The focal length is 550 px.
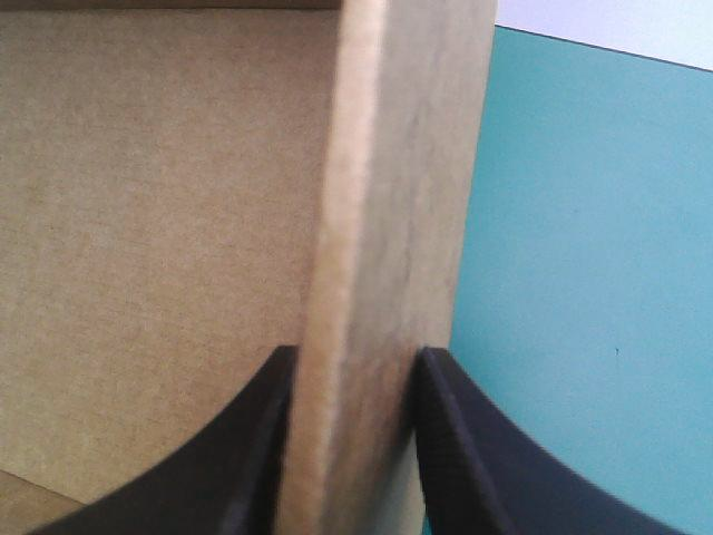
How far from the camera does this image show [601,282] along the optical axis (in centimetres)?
35.0

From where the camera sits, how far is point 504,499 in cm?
6.7

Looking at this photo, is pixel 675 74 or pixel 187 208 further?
pixel 675 74

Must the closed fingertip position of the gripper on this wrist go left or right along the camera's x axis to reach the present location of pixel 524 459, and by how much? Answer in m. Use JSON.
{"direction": "right", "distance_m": 0.022}

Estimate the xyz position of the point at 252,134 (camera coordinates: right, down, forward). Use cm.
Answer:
(-2.9, -3.0, 15.6)

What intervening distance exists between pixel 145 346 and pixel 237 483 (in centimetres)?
11.0

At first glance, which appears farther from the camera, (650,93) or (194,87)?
(650,93)

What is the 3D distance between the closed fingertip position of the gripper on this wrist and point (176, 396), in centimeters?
7.2

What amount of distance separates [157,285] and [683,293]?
309mm

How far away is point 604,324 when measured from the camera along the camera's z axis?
1.121ft

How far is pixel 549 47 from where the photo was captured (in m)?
0.417

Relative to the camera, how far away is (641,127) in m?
0.378

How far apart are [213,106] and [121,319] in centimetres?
7.1

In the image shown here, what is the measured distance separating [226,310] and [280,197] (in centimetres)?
3.7

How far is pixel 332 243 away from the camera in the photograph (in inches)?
2.75

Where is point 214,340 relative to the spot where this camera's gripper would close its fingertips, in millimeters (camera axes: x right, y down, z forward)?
(-43, -3, 39)

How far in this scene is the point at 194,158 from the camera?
6.36 inches

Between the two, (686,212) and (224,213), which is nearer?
(224,213)

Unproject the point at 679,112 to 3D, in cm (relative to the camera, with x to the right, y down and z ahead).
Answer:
(21.8, -8.8, 37.5)

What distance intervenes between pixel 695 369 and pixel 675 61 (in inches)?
8.39

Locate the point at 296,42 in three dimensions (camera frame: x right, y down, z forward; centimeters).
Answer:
(-1.6, -5.5, 15.3)

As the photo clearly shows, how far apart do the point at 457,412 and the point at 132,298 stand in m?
0.116

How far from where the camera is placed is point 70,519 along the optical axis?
0.060m

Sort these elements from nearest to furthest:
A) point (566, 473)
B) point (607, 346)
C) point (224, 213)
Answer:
point (566, 473) → point (224, 213) → point (607, 346)

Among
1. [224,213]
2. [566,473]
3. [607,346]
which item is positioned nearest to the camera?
[566,473]

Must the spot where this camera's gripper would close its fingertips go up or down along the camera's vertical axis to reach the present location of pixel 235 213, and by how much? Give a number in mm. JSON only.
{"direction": "up", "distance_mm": 40}

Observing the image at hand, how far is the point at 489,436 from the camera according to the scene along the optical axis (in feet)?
0.274
